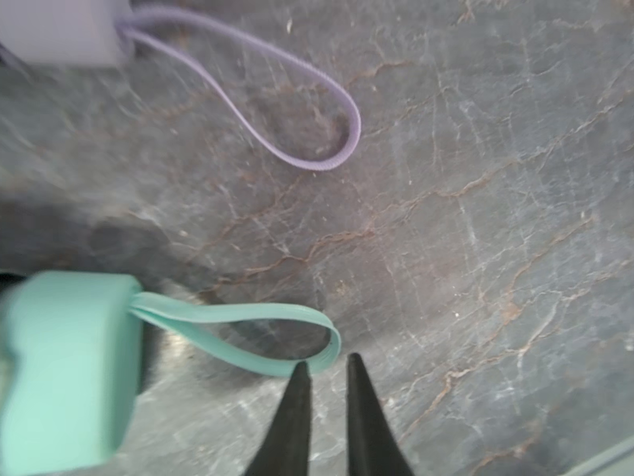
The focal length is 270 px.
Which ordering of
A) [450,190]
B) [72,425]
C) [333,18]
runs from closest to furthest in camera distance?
[72,425]
[333,18]
[450,190]

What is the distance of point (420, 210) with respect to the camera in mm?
117

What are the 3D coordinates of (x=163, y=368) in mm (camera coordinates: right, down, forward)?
(-59, 46, 105)

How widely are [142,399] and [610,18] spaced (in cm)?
26.2

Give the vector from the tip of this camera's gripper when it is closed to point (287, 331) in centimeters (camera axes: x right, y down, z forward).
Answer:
(-1.6, -1.2, 1.7)

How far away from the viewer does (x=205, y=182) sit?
9.6 cm

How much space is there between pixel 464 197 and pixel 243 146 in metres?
0.100

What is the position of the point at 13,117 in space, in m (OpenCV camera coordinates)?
(-0.090, -0.034, 0.081)

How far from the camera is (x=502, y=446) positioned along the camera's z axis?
160 millimetres

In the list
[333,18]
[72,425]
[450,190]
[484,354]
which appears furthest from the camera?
[484,354]

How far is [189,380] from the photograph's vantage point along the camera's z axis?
0.108m

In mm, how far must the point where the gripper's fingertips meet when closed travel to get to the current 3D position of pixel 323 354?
23

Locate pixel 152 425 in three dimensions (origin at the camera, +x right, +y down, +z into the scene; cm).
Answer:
(-6.4, 6.9, 10.8)

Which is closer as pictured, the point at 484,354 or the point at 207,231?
the point at 207,231

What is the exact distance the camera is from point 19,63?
0.079 m

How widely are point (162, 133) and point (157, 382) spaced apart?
0.086 m

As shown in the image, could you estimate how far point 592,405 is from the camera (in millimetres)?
173

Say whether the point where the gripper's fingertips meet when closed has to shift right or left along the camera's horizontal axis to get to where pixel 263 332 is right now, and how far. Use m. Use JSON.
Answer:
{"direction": "left", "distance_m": 0.026}

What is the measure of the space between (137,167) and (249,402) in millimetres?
96

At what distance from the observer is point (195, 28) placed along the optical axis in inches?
3.40

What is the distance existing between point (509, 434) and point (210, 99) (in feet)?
0.745

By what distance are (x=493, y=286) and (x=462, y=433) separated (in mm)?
81

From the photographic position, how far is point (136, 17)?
8.3 cm

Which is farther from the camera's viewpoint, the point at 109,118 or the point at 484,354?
the point at 484,354

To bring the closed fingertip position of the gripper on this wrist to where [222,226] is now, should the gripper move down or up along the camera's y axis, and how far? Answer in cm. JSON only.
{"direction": "up", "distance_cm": 5.3}

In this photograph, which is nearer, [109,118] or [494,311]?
[109,118]

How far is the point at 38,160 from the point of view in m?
0.085
